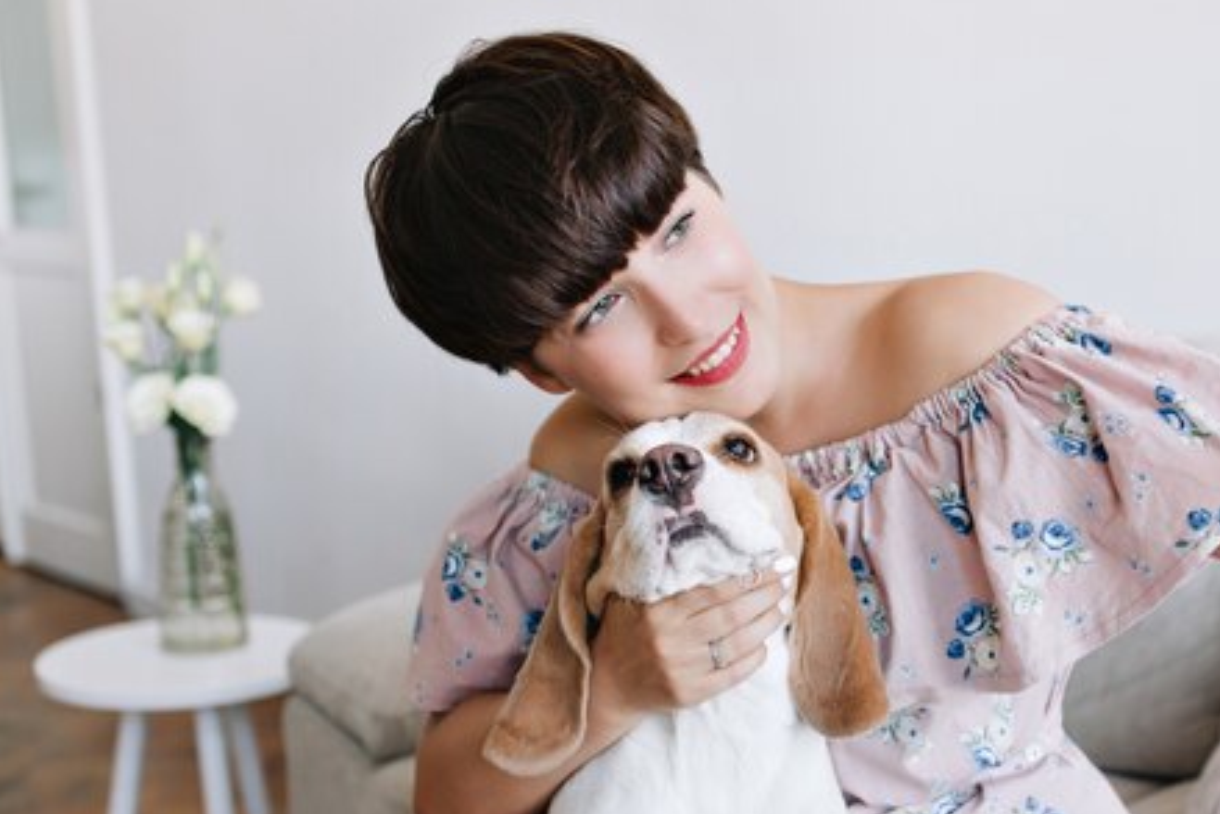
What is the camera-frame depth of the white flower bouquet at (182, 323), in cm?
223.0
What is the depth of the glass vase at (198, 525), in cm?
227.3
